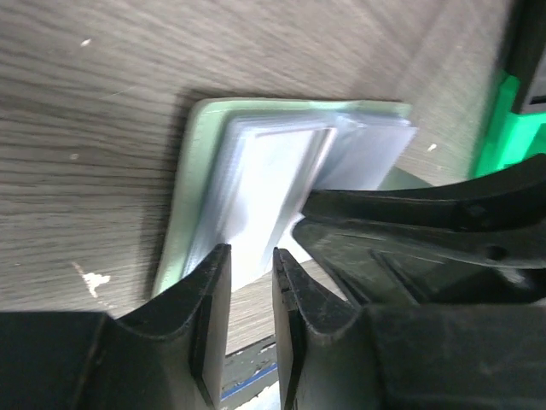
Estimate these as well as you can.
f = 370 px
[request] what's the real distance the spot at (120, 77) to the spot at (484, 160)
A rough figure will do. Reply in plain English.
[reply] Roughly 46 centimetres.
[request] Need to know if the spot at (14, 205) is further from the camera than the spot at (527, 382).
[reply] Yes.
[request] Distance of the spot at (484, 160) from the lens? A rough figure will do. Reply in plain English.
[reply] Estimated at 45 centimetres.
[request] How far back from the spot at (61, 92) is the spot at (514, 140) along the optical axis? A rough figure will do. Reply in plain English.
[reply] Around 27 centimetres deeper.
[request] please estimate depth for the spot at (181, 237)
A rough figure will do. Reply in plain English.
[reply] About 14 centimetres.
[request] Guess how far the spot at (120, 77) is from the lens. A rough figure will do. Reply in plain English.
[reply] I'd say 9 centimetres.
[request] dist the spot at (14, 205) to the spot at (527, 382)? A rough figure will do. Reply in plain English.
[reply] Approximately 11 centimetres.
